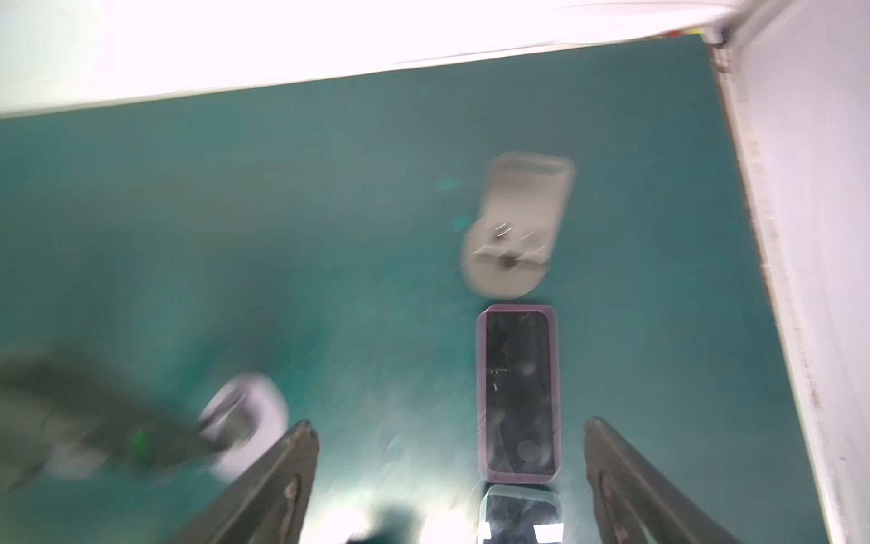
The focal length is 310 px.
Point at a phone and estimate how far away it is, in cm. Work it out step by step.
Location: (518, 346)
Edge pixels: (478, 394), (558, 393)
Size in the image = √((558 - 478)² + (394 - 393)²) = 80 px
Real size ≈ 7.9 cm
Depth = focal length × real size / size in the image = 310 × 7.9 / 80 = 30.6 cm
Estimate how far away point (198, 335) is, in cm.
32.7
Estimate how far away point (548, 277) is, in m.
0.32
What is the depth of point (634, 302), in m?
0.31
